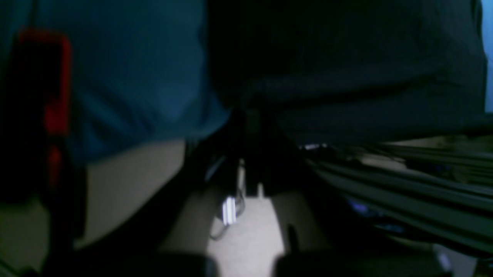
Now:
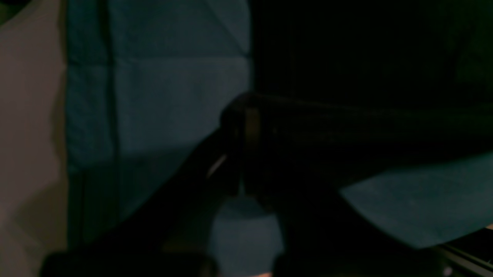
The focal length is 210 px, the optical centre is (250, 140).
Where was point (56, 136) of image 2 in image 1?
out of view
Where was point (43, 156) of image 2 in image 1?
out of view
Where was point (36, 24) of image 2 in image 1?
out of view
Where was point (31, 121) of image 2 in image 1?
out of view
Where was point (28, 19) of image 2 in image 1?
out of view
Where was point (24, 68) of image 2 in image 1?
out of view
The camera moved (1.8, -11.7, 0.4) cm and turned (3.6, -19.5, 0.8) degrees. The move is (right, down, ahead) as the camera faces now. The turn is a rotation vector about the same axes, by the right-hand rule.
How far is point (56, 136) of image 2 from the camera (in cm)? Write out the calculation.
In image 1: out of view, so can't triangulate
Depth ≈ 15.5 cm
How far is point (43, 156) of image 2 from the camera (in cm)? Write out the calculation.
In image 1: out of view, so can't triangulate
Depth ≈ 15.4 cm
